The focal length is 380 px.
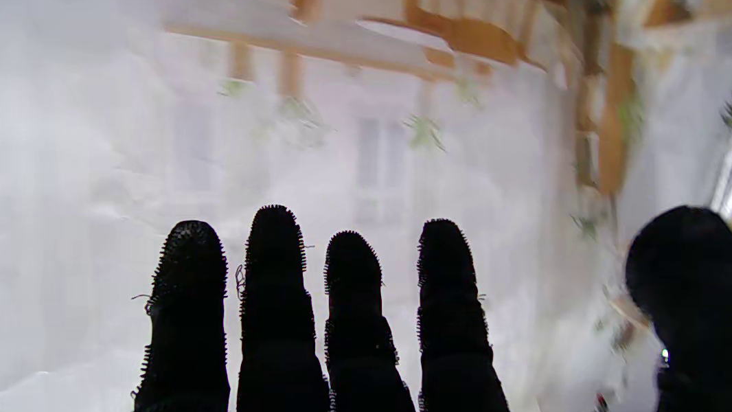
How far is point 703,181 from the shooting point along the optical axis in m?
1.11

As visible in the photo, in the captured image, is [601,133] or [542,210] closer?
[542,210]

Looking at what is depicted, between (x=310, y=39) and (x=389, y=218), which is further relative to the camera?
(x=389, y=218)

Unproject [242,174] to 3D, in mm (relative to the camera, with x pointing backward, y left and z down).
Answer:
(-431, 142, -37)

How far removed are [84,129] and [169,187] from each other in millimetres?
93

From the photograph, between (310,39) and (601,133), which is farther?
(601,133)

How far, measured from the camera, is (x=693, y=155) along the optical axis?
42.47 inches

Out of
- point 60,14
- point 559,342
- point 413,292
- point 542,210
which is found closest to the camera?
point 60,14

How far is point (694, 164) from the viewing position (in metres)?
1.09

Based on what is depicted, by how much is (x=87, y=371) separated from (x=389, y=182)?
0.41 metres

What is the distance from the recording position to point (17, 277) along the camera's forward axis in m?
0.35

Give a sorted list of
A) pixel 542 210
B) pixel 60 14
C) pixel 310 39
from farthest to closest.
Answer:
pixel 542 210 > pixel 310 39 > pixel 60 14

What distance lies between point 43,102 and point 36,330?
218mm

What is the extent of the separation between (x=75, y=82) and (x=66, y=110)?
0.094ft

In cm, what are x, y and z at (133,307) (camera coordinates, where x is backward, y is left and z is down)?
(-39.1, 24.4, 10.7)

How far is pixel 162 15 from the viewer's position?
1.245 ft

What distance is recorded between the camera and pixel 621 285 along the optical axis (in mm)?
994

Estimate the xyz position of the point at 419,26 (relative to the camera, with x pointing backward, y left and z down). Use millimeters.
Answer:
(-540, -77, -259)

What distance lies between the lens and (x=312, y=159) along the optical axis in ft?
1.55

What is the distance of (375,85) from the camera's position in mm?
509

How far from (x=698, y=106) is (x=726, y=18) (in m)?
0.22

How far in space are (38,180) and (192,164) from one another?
13.6cm

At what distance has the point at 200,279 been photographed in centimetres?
9.8
